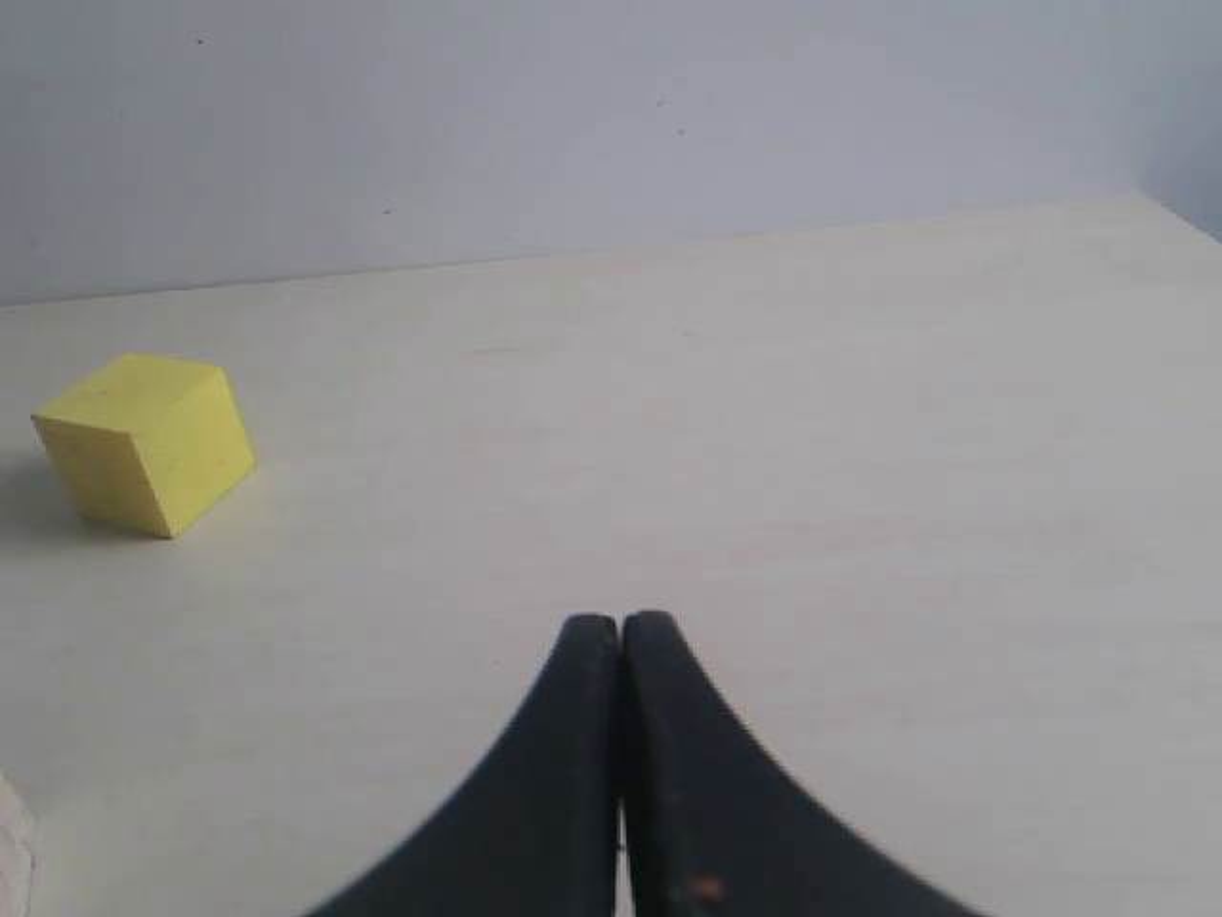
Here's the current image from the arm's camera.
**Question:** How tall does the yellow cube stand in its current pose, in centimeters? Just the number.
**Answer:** 6.1

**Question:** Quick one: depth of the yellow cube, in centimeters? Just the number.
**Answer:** 41.7

